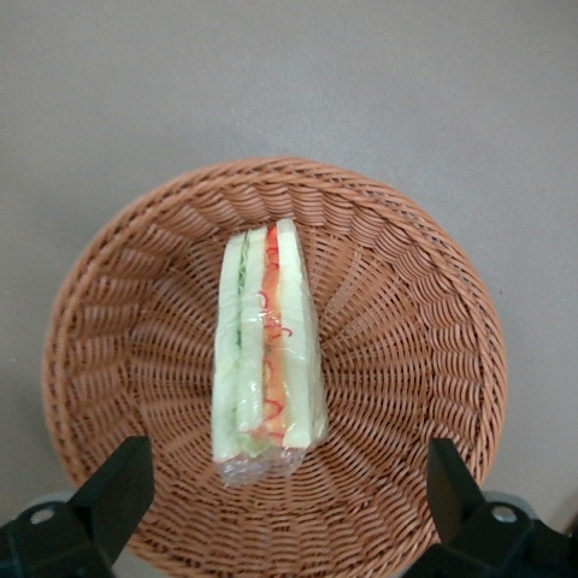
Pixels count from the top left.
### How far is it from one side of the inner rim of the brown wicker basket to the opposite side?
10.4 in

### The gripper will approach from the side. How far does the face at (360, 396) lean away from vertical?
88 degrees

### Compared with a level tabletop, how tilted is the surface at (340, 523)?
53 degrees

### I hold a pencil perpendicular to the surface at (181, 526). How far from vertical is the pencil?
54 degrees

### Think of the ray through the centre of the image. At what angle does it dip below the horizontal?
81 degrees

